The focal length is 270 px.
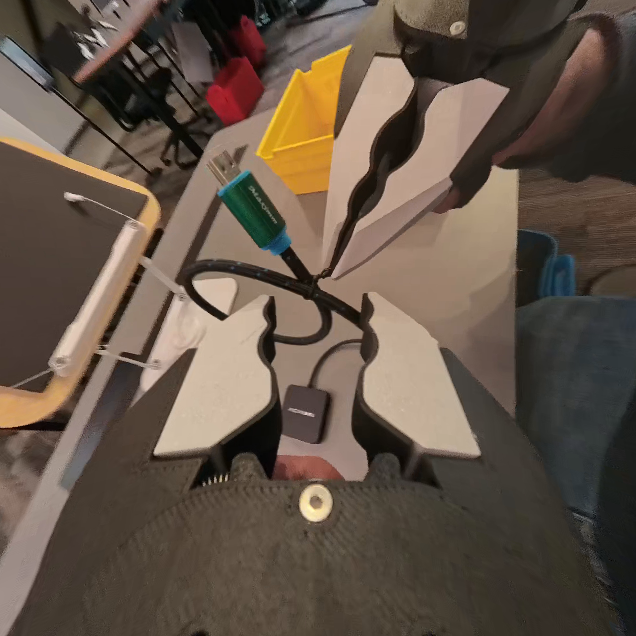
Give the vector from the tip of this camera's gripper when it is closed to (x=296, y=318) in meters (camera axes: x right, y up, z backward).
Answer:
(-0.033, -0.012, -0.260)

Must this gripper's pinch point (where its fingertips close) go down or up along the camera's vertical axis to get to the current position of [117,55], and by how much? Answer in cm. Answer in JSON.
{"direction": "up", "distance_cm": 167.7}

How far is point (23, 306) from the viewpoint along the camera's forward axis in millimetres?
309

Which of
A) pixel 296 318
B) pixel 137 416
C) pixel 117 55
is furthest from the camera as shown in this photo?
pixel 117 55

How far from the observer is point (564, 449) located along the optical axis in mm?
244

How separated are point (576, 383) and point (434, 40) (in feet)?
1.018

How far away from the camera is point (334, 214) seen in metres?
0.125

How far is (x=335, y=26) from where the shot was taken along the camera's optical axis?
91.34 inches

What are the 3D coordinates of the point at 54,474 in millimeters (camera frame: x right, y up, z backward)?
(-503, -300, -510)

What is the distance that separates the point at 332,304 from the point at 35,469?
2608 mm

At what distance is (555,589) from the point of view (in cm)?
4.2

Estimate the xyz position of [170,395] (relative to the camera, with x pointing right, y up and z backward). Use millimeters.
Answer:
(-41, -22, -74)

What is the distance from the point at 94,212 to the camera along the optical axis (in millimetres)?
362

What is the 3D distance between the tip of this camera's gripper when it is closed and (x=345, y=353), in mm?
213

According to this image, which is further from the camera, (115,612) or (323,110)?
(323,110)

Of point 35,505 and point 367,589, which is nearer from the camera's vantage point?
point 367,589

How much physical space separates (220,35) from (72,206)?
334.6 cm

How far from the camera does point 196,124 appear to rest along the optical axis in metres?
2.881

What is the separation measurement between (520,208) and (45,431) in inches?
119.57

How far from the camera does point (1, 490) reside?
5.888 feet

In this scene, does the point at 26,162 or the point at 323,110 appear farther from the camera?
the point at 323,110

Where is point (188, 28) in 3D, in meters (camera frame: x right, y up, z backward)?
(-1.243, 2.791, -2.571)

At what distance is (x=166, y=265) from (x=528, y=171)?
1.371m

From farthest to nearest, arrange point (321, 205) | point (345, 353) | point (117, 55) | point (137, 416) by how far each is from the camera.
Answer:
point (117, 55)
point (321, 205)
point (345, 353)
point (137, 416)

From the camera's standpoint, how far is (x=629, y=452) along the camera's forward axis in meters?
0.210

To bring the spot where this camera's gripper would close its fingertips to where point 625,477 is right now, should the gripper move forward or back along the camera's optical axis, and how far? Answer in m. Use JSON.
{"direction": "forward", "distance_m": 0.061}
